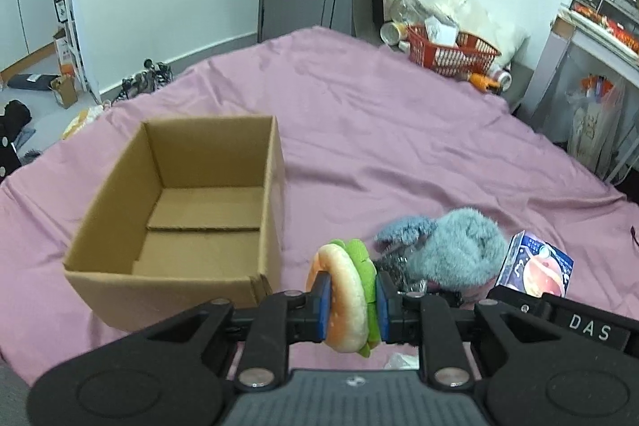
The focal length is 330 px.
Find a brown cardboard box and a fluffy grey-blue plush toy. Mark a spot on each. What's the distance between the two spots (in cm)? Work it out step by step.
Brown cardboard box: pixel (183, 225), depth ≈ 31.2 cm
Fluffy grey-blue plush toy: pixel (459, 249), depth ≈ 26.8 cm
Gap across the image ≈ 26.5 cm
Depth gap = 31.2 − 26.8 = 4.4 cm
Total distance = √(gap across the image² + depth gap²) = √(26.5² + 4.4²) = 26.9 cm
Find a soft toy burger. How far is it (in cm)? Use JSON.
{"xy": [352, 330], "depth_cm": 12.4}
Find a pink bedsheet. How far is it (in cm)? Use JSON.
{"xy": [382, 140], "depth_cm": 44.9}
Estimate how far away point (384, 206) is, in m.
0.363
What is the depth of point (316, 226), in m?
0.338
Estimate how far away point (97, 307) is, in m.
0.182
